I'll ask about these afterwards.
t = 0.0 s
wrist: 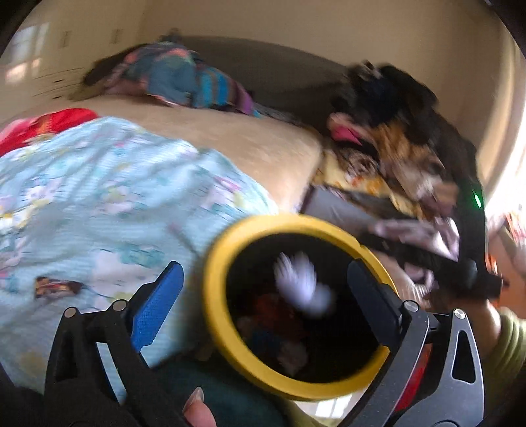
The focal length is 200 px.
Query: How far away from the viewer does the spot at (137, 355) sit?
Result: approx. 41 mm
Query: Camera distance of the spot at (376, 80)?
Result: approx. 763 mm
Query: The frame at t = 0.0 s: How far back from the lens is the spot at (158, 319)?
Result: approx. 75 mm
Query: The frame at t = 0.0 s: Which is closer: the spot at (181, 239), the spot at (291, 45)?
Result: the spot at (181, 239)
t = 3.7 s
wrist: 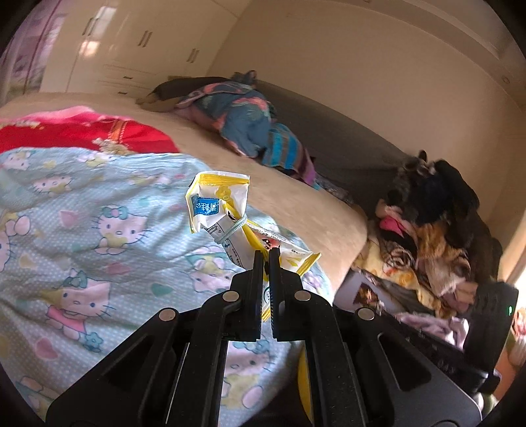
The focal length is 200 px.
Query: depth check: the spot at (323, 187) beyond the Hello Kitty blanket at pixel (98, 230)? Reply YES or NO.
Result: YES
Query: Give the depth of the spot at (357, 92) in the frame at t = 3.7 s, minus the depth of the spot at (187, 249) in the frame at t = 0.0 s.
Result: 1337 mm
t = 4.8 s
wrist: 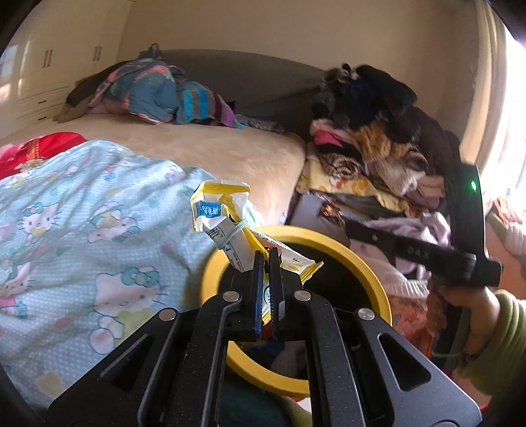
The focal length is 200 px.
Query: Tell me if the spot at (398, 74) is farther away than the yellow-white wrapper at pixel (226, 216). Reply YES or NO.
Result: YES
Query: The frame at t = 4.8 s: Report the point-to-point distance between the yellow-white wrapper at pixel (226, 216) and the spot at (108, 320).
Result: approx. 179 mm
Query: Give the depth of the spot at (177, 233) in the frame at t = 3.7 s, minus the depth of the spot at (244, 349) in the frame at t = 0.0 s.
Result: 189 mm
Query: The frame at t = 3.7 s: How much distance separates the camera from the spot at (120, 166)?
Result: approx. 393 mm
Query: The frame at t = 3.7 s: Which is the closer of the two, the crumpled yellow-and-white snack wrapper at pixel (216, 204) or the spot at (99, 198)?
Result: the crumpled yellow-and-white snack wrapper at pixel (216, 204)
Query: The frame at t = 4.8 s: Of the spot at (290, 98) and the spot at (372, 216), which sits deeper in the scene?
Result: the spot at (290, 98)
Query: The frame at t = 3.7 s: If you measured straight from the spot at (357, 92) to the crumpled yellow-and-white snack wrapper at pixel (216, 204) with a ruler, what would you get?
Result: approx. 2039 mm
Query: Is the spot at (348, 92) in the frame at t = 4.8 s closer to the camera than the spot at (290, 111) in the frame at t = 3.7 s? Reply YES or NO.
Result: YES
